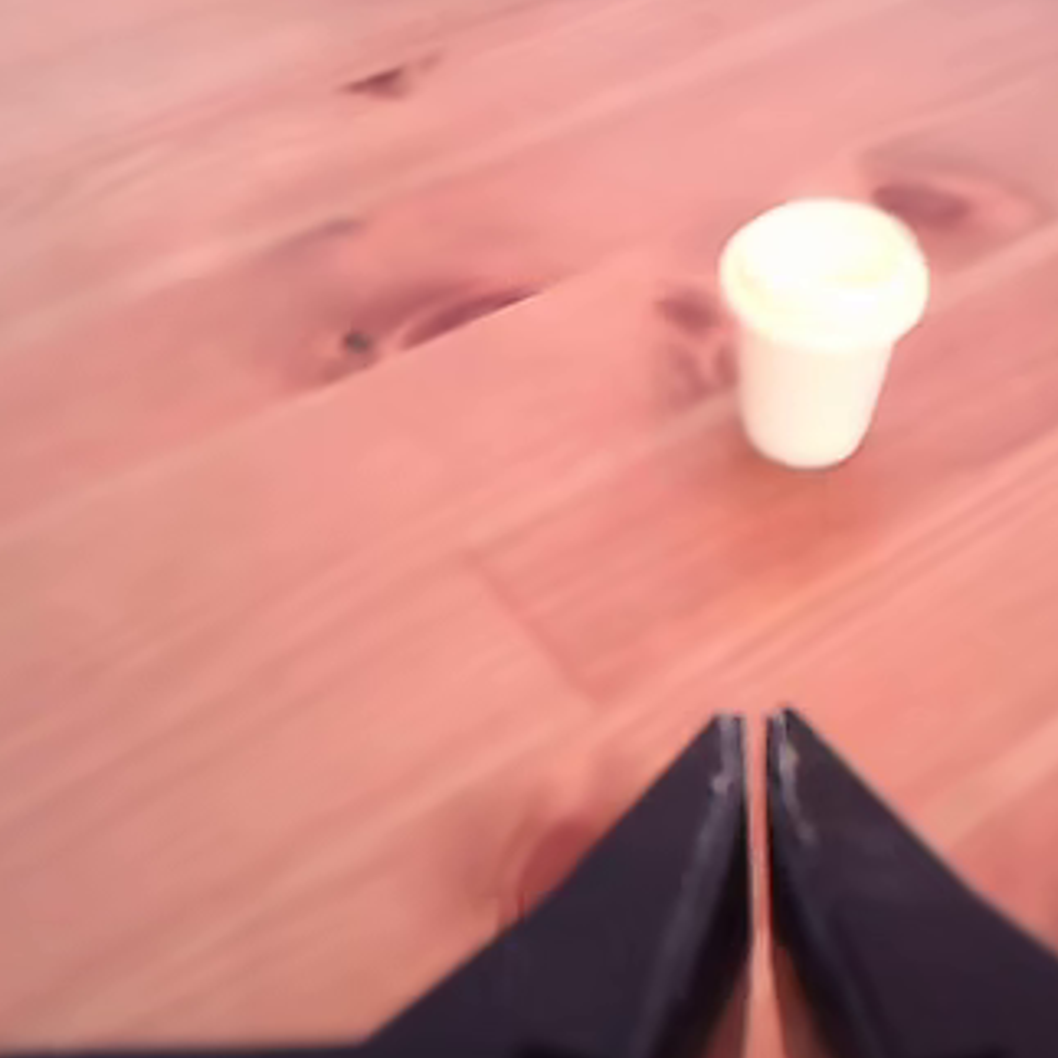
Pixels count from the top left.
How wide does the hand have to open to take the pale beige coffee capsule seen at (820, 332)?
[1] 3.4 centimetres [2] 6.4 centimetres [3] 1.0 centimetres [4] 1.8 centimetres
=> 1
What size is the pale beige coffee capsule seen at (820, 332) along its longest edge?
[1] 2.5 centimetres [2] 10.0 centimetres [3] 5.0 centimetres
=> 3
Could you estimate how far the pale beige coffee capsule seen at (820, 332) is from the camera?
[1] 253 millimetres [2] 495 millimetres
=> 1
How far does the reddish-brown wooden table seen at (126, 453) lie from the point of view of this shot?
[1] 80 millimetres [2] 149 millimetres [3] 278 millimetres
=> 3
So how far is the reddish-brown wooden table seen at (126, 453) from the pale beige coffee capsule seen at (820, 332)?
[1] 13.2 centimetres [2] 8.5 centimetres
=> 1
